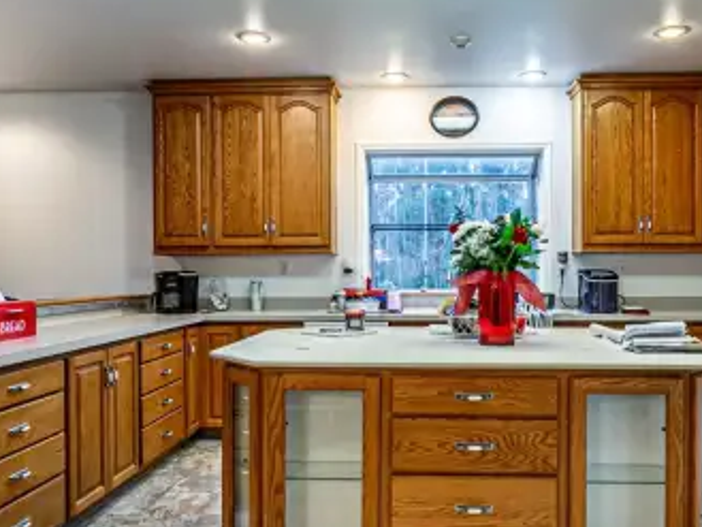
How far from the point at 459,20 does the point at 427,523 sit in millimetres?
2669

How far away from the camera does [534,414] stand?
6.60ft

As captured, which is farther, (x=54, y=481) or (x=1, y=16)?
(x=1, y=16)

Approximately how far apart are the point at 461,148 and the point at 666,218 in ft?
5.07

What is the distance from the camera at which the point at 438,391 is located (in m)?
2.05

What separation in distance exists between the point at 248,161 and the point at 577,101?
2348 mm

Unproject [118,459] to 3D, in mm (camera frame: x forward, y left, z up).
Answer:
(3448, 1171, -1002)

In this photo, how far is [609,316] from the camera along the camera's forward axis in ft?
14.1

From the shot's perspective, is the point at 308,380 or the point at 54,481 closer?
the point at 308,380

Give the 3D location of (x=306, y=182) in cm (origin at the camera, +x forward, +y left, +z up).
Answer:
(475, 30, 56)

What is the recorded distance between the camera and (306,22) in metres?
3.70

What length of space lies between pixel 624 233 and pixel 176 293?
3.21 meters

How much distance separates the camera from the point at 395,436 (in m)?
2.07

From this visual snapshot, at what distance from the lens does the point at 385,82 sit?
16.1 ft

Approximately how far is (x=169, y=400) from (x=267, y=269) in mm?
1372

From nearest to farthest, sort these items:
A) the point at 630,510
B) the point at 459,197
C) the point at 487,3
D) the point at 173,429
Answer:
the point at 630,510, the point at 487,3, the point at 173,429, the point at 459,197

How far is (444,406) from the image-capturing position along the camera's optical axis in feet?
6.73

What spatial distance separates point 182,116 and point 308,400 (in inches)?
128

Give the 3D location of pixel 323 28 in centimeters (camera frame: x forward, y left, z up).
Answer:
(380, 14, 130)

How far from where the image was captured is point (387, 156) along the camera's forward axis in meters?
5.20

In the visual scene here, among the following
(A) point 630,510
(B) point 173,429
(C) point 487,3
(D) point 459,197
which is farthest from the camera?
(D) point 459,197

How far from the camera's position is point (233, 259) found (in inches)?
204

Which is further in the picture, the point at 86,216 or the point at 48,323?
the point at 86,216
